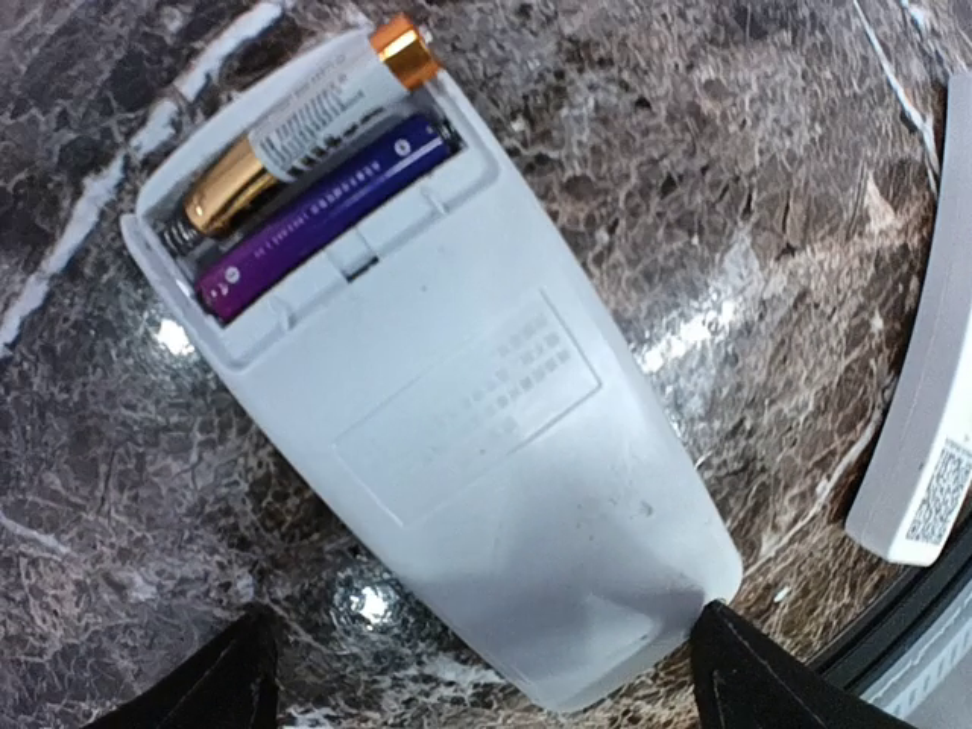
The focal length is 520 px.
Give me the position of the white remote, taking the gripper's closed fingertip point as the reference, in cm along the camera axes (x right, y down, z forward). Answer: (-0.5, -4.5, -1.6)
